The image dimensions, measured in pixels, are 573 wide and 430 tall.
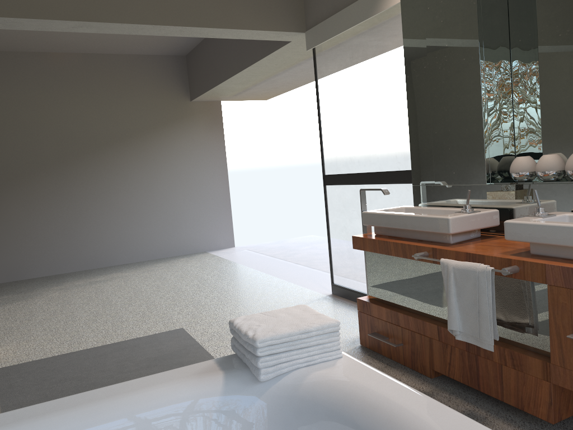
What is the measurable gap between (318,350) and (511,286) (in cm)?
100

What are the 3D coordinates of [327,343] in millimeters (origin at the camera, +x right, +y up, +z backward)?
(139, -449, -1671)

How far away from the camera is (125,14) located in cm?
361

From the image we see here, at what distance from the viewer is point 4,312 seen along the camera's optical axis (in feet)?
16.0

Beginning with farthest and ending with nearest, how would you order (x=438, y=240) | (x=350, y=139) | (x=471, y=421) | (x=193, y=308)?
(x=350, y=139) → (x=193, y=308) → (x=438, y=240) → (x=471, y=421)

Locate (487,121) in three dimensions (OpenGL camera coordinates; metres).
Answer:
(1.08, 0.48, -2.68)

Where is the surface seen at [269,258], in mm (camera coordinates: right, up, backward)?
(-219, -650, -6597)

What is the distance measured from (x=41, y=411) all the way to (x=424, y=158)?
248 centimetres

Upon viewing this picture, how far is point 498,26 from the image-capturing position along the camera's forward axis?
2.70 metres

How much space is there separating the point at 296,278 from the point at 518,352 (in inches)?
130

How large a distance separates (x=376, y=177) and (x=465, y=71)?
45.9 inches

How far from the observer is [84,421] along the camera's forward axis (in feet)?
4.72

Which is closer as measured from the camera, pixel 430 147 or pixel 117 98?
pixel 430 147

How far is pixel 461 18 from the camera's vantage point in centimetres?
272

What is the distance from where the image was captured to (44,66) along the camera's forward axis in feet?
21.8

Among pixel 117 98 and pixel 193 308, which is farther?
pixel 117 98

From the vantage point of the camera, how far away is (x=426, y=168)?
3.12m

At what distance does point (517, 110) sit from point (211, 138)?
5.57 m

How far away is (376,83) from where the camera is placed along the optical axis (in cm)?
609

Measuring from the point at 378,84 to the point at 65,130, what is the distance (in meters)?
4.24

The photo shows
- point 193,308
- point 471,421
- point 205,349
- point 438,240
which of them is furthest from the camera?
point 193,308

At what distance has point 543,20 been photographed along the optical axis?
255cm

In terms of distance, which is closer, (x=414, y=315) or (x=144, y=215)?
(x=414, y=315)
